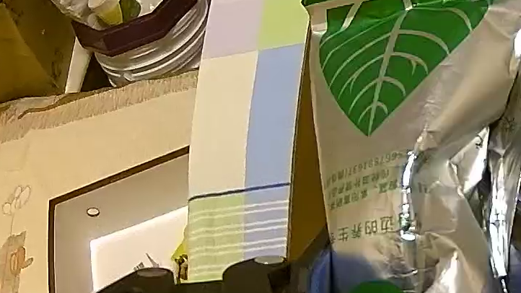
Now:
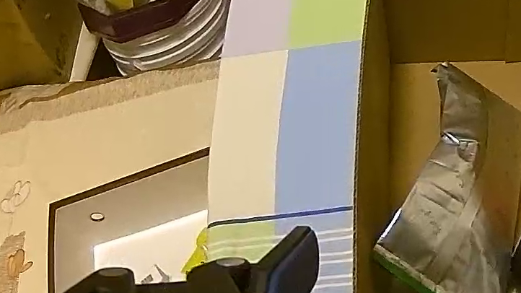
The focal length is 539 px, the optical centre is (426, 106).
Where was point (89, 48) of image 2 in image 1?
[82, 62]
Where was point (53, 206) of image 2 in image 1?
[52, 203]
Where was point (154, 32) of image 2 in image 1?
[142, 45]
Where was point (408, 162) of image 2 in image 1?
hidden
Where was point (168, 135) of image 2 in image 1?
[157, 138]
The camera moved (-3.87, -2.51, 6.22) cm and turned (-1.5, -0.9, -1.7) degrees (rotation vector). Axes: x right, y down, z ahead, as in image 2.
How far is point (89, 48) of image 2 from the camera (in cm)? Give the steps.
Same point in image 1: (82, 62)
Lens distortion: too large to triangulate
Depth by eye ≈ 100.0 cm
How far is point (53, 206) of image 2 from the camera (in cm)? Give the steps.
Same point in image 1: (52, 203)
Lens distortion: too large to triangulate
Depth by eye ≈ 55.8 cm
